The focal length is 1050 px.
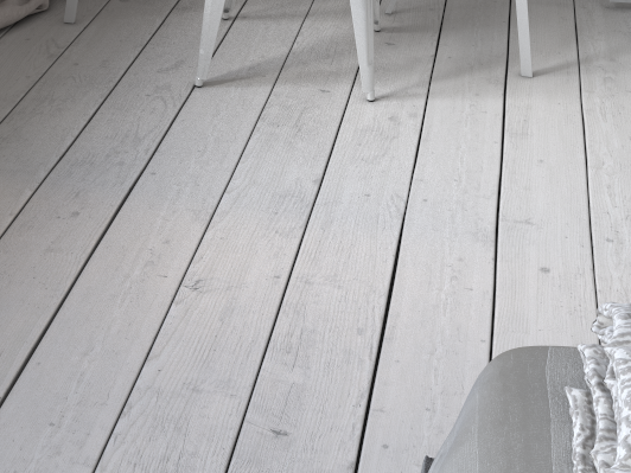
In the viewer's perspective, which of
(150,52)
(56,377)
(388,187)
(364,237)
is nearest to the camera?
(56,377)

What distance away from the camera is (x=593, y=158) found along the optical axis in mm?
2196

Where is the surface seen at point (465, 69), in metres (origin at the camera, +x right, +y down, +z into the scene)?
(0.36, -0.40, 2.53)

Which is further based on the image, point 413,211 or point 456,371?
point 413,211

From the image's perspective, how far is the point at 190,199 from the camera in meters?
1.99

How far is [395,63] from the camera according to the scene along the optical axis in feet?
8.32

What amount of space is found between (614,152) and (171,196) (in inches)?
36.9

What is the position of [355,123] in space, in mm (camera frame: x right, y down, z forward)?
(85, -242, 2270)

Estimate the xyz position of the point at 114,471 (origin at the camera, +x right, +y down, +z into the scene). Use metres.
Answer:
(-0.27, 0.32, 1.42)

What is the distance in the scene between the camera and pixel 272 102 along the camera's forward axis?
7.66 ft

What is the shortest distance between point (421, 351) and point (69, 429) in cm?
55

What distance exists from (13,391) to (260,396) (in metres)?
0.36

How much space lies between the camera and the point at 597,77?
2518 millimetres

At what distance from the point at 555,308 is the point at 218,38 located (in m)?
1.22

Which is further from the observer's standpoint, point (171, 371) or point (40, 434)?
point (171, 371)

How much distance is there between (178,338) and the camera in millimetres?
1654

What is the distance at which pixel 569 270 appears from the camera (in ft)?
6.10

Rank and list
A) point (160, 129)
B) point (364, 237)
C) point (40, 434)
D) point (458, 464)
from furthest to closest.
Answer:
point (160, 129)
point (364, 237)
point (40, 434)
point (458, 464)

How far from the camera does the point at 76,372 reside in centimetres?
158

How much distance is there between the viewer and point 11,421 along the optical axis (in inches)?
58.5

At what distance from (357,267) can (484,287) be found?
0.22 metres

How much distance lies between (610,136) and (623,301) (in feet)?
1.95

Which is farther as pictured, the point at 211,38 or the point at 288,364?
the point at 211,38
